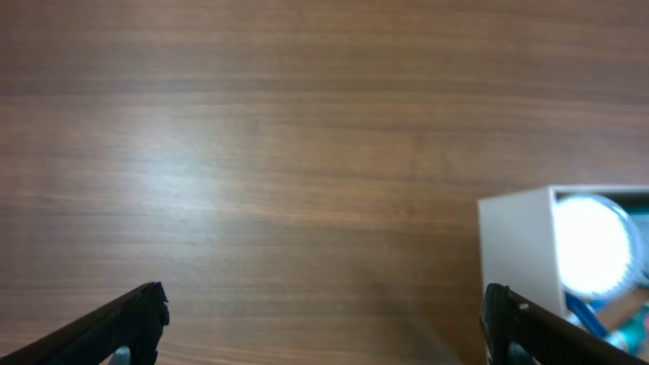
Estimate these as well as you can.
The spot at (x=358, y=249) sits 0.323 m from the camera.
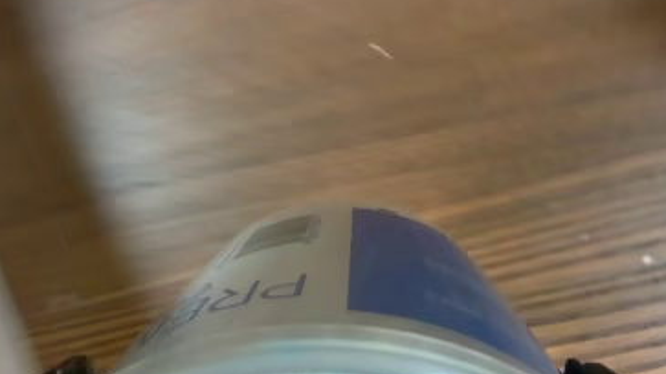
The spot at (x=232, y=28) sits 0.209 m from the camera.
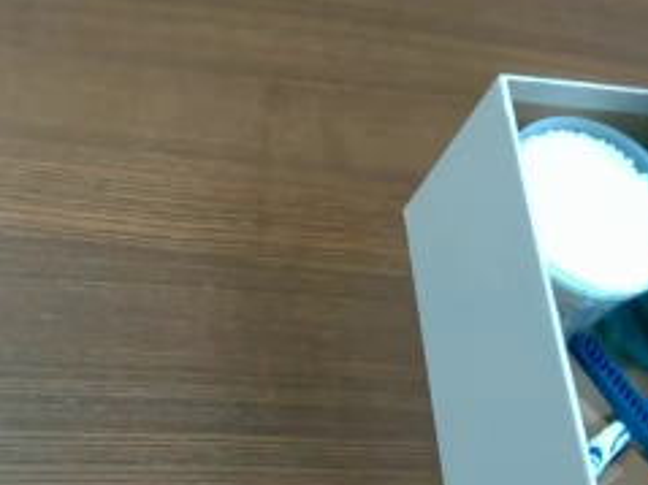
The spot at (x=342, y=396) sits 0.373 m from the camera.
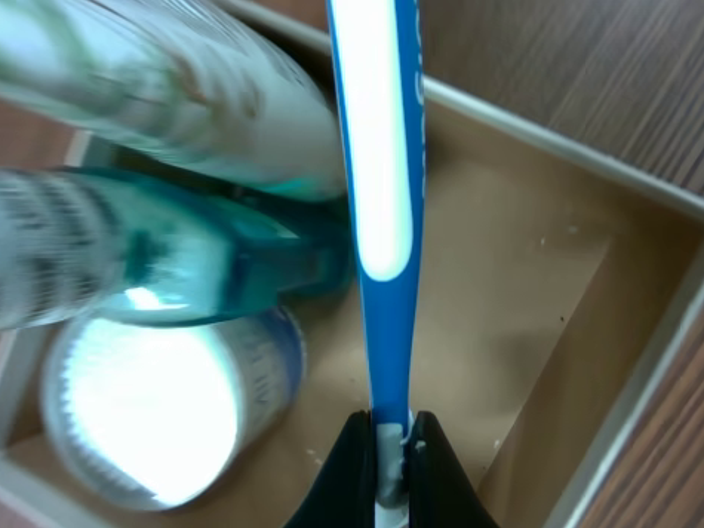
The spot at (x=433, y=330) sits 0.235 m from the camera.
